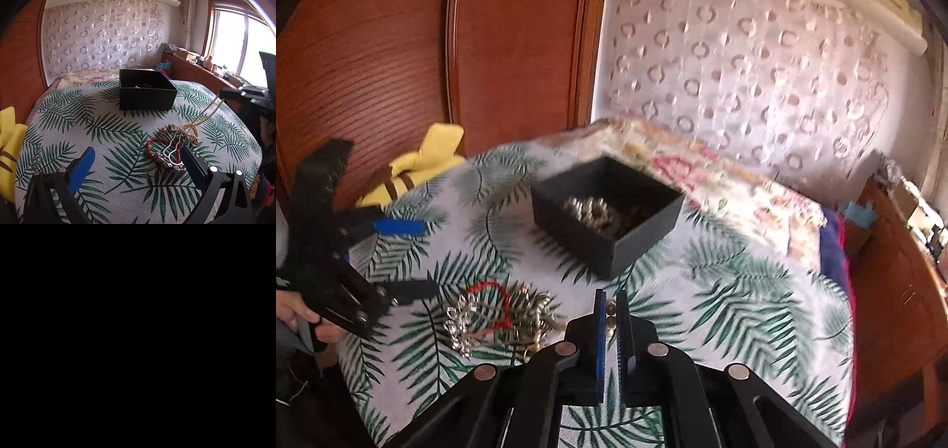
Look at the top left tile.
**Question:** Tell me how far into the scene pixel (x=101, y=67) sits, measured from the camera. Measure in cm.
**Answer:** 182.3

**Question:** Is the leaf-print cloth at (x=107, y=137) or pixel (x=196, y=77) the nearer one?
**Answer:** leaf-print cloth at (x=107, y=137)

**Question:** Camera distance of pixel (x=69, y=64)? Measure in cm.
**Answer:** 151.2

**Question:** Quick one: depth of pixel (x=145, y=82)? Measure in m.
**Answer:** 0.317

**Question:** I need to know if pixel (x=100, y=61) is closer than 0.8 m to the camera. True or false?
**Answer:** false

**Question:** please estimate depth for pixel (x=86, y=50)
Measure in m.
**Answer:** 1.473

